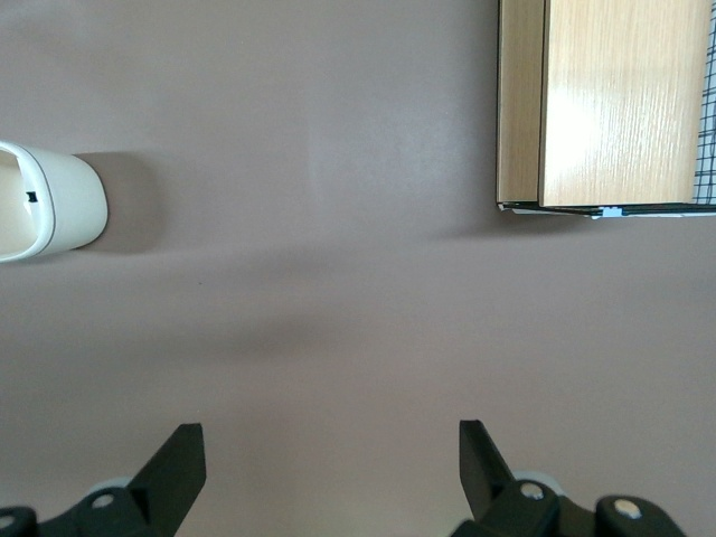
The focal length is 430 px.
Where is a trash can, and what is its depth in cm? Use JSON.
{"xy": [53, 201], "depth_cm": 47.2}
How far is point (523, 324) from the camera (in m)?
0.623
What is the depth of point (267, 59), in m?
0.559
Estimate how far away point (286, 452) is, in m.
0.654
